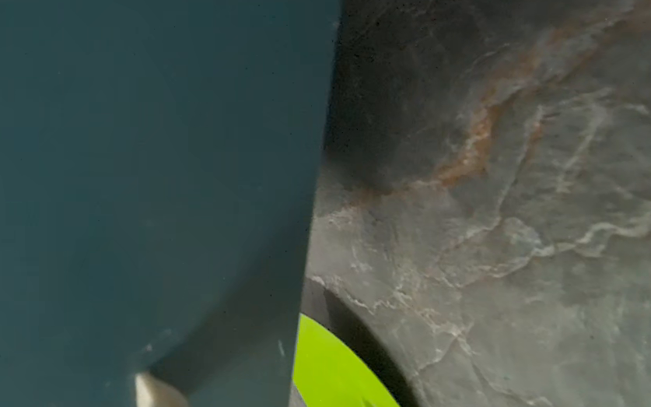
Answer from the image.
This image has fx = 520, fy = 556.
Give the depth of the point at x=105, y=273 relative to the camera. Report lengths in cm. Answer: 7.4 centimetres from the camera.
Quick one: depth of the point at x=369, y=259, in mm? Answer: The depth is 220 millimetres.
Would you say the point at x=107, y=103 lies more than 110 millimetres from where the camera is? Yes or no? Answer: No
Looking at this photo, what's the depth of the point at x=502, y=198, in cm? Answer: About 15.9 centimetres.
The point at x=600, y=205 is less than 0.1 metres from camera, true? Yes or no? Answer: No
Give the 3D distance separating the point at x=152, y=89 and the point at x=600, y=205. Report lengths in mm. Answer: Best guess: 110 millimetres.
